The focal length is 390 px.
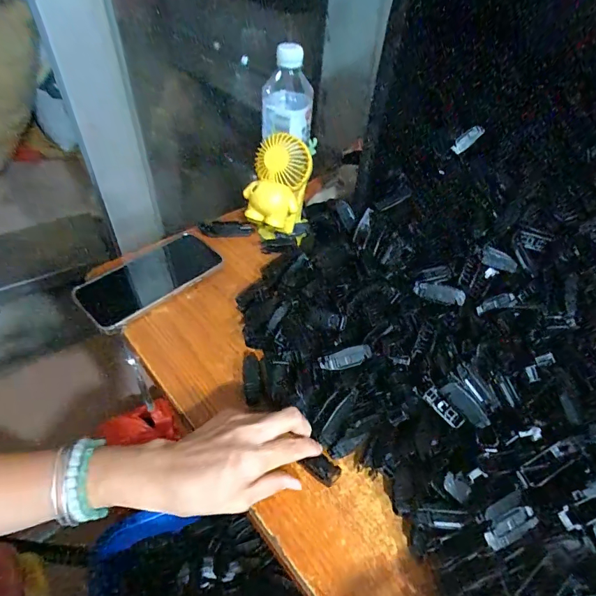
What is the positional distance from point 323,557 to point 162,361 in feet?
0.784

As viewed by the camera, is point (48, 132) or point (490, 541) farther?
point (48, 132)

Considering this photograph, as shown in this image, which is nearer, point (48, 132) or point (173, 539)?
point (173, 539)

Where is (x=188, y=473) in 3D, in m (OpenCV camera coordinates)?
(-0.079, 0.127, 0.285)

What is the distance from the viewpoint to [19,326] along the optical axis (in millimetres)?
1141

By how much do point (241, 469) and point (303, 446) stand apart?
57 millimetres

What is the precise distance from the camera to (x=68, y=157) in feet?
5.642

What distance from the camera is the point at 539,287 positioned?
436 millimetres

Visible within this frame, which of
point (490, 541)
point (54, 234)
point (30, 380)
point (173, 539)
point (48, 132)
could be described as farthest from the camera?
point (48, 132)

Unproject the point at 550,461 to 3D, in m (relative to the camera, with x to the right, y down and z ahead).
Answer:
(0.196, 0.127, 0.305)

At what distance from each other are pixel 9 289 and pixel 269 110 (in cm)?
103.0

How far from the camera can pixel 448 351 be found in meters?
0.359

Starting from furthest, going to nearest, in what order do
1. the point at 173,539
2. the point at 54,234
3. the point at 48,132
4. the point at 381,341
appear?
1. the point at 48,132
2. the point at 54,234
3. the point at 173,539
4. the point at 381,341

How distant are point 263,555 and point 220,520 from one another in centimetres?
8.5

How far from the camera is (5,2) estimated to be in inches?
44.10

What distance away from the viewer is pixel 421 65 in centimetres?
42.5

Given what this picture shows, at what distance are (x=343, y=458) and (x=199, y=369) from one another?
170 millimetres

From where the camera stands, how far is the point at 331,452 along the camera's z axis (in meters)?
0.346

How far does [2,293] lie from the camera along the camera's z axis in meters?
1.135

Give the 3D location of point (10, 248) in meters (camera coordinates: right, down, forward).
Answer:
(-0.993, -0.170, 1.353)

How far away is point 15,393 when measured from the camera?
1097mm

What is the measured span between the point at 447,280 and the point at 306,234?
0.203m

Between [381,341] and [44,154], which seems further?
[44,154]
